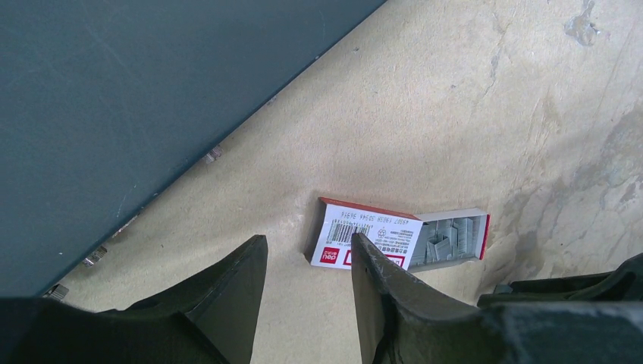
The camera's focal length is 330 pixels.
Is the gap between the camera and the spot at (75, 123) smaller than 15 cm? True or false?
true

Is the gap between the camera and the spot at (453, 38) smaller than 10 cm? True or false?
false

Is the gap between the camera and the spot at (110, 294) smaller than 7 cm? True or false?
false

Is the gap between the camera and the spot at (313, 108) smaller than 30 cm? True or false?
true

Is the gap between the camera and the spot at (346, 66) smaller than 9.4 cm? True or false?
false

